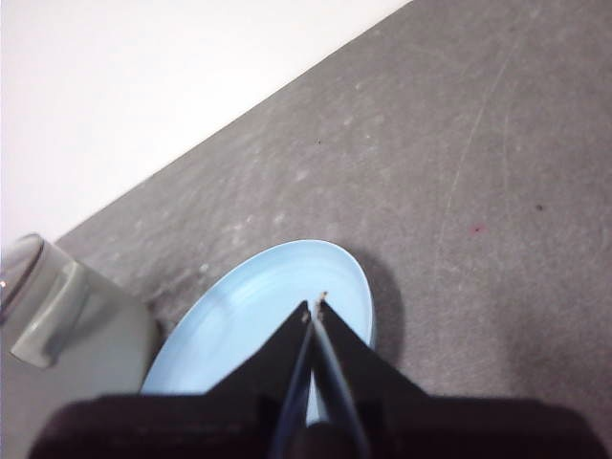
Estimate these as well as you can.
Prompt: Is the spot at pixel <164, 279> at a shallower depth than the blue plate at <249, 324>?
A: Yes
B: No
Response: B

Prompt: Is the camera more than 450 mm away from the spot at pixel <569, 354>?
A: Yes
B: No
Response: B

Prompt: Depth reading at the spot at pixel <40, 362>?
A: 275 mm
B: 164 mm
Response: A

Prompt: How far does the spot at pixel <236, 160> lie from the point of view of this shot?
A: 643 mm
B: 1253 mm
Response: A

